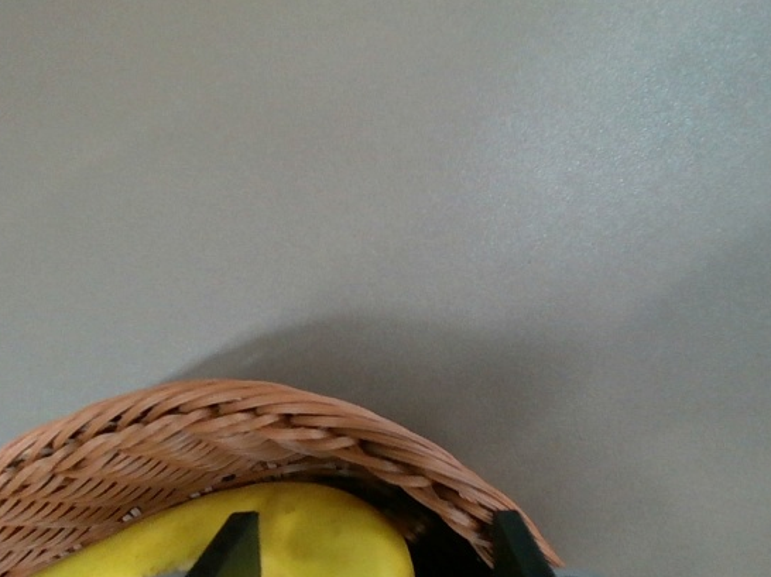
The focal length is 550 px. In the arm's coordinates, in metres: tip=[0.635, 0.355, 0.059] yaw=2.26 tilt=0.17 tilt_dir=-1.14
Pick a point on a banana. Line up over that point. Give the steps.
Banana: pixel (333, 559)
Spot straight below the gripper: (375, 531)
Error right in the image ≈ -0.009 m
Error up in the image ≈ -0.005 m
Image right, in the arm's axes = (cos(yaw), sin(yaw)) = (cos(2.26), sin(2.26)) = (-0.636, 0.772)
Image up, in the arm's axes = (-sin(yaw), cos(yaw)) = (-0.772, -0.636)
Move = error right × image right + error up × image up = -0.009 × (-0.636, 0.772) + (-0.005) × (-0.772, -0.636) = (0.010, -0.004) m
Target = tip + move = (0.635, 0.355) + (0.010, -0.004) = (0.645, 0.351) m
Length of the move = √(0.010² + (-0.004)²) = 0.011 m
Lined up already (within 0.02 m)? 0.011 < 0.02, so yes
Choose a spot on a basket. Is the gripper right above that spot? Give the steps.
Basket: pixel (136, 453)
Spot straight below the gripper: (375, 531)
Error right in the image ≈ -0.087 m
Error up in the image ≈ 0.017 m
Image right, in the arm's axes = (cos(yaw), sin(yaw)) = (cos(2.26), sin(2.26)) = (-0.636, 0.772)
Image up, in the arm's axes = (-sin(yaw), cos(yaw)) = (-0.772, -0.636)
Move = error right × image right + error up × image up = -0.087 × (-0.636, 0.772) + 0.017 × (-0.772, -0.636) = (0.042, -0.078) m
Target = tip + move = (0.635, 0.355) + (0.042, -0.078) = (0.677, 0.277) m
Length of the move = √(0.042² + (-0.078)²) = 0.089 m
Lined up (within 0.02 m)? 0.089 ≥ 0.02, so no
